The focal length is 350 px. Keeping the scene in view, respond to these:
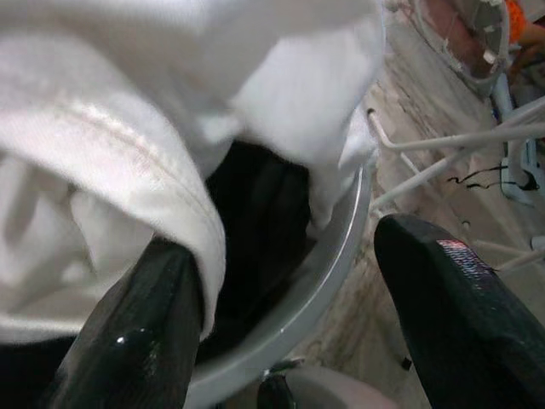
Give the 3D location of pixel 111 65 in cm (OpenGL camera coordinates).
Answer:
(-3.5, 3.0, -7.3)

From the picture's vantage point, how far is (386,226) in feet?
0.320

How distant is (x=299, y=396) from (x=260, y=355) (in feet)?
0.928

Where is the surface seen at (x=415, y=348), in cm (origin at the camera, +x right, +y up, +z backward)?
(3.3, -3.3, -8.0)

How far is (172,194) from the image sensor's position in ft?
0.238

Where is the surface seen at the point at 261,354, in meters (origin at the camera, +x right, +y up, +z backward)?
(-0.008, -0.088, -0.203)

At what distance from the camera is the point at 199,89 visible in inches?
3.90

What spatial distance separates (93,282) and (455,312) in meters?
0.101

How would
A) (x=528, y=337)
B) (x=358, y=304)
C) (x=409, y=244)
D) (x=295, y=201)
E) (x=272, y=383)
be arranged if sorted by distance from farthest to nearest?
(x=358, y=304) → (x=272, y=383) → (x=295, y=201) → (x=409, y=244) → (x=528, y=337)

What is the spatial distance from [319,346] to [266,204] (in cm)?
78.8

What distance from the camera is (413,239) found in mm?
80

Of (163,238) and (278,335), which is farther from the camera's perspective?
(278,335)

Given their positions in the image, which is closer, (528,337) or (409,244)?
(528,337)

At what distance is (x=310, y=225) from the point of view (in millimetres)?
220

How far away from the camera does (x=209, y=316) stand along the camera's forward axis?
84 mm

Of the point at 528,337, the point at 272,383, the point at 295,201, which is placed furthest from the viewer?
the point at 272,383

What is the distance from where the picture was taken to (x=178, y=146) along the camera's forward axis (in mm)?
78

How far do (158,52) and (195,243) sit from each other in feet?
0.148

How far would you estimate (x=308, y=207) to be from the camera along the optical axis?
0.679ft

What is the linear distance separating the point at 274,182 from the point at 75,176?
12.2cm

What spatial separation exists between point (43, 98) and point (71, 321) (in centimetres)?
7.4

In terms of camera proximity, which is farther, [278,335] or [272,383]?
[272,383]

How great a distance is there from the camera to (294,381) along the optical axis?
1.514 feet
